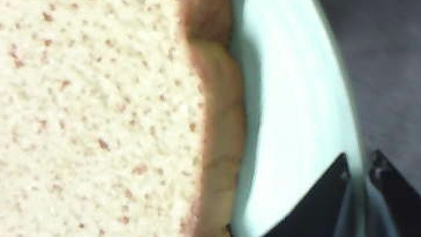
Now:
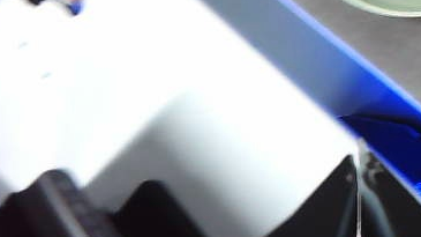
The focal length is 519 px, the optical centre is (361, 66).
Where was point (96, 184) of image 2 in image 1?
out of view
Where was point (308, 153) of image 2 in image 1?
out of view
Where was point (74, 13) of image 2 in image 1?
out of view
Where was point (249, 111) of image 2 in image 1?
out of view
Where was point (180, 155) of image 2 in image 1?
out of view
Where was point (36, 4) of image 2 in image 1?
out of view
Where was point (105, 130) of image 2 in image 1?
out of view
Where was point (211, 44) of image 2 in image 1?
out of view
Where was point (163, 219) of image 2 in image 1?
out of view
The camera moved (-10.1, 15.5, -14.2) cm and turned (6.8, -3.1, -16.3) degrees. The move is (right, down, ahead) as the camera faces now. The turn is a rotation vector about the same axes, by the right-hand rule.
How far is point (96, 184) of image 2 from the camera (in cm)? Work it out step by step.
Same point in image 1: out of view, so can't triangulate
Depth by eye ≈ 42.3 cm
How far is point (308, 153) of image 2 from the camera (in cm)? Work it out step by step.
Same point in image 1: out of view, so can't triangulate
Depth by eye ≈ 36.9 cm
